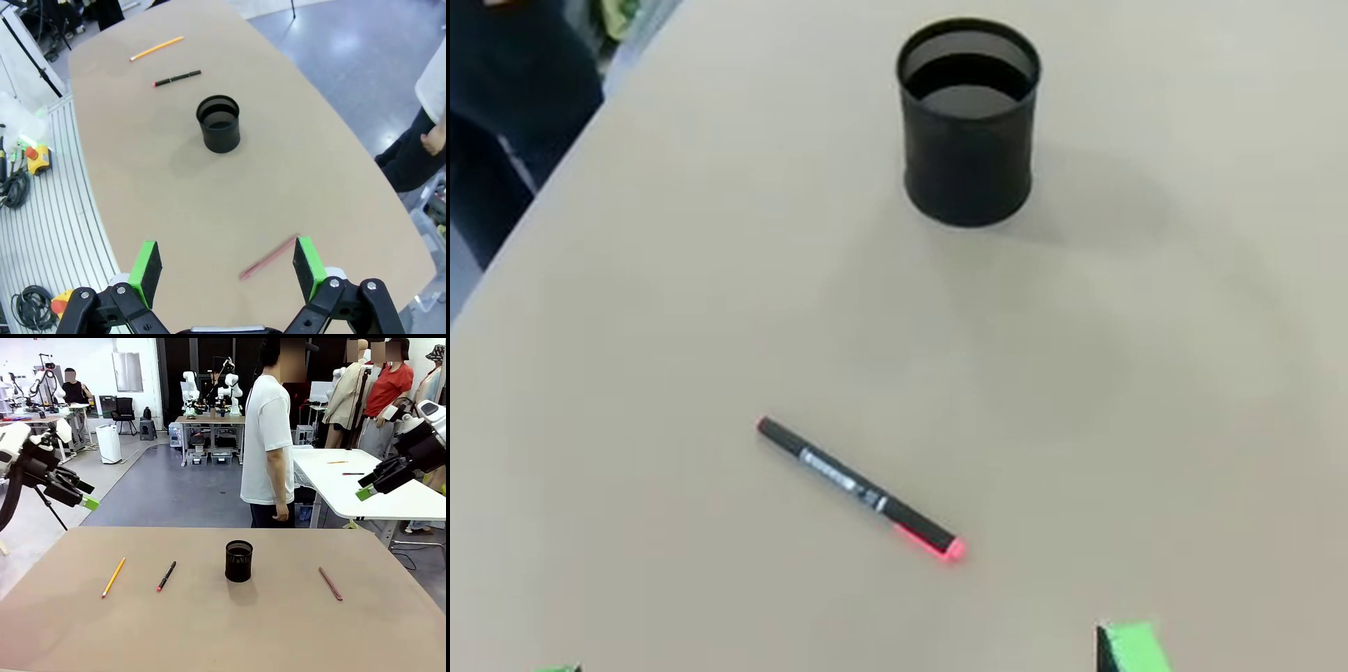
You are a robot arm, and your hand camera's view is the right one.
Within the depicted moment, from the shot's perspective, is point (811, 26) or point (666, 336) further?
point (811, 26)

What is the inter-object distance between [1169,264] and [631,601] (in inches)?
14.73

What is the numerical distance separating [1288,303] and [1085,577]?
0.716 ft

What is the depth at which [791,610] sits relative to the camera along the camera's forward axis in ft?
1.514

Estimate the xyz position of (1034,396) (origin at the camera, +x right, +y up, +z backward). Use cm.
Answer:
(7.7, -3.4, -51.5)

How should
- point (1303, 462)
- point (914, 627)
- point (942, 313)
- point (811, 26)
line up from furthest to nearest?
point (811, 26)
point (942, 313)
point (1303, 462)
point (914, 627)

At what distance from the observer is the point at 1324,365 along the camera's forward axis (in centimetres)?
51.3

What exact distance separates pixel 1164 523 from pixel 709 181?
14.32 inches

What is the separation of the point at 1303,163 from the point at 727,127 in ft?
1.319

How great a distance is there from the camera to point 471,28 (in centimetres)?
102.0

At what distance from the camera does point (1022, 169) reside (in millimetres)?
549

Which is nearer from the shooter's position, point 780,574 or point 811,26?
point 780,574

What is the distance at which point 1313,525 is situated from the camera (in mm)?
466

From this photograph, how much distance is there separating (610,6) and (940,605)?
173.4cm

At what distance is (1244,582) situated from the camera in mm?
453

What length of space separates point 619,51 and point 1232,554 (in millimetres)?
1734

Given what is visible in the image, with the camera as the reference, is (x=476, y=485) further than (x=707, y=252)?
No

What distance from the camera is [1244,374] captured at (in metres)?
0.515

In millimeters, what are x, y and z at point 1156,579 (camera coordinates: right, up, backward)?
(136, -125, -458)

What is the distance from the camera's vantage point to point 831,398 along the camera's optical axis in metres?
0.522

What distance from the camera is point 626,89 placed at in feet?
2.164

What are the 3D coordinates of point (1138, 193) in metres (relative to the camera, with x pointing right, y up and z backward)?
(0.156, 0.093, -0.581)

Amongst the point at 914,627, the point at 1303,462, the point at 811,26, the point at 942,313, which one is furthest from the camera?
the point at 811,26
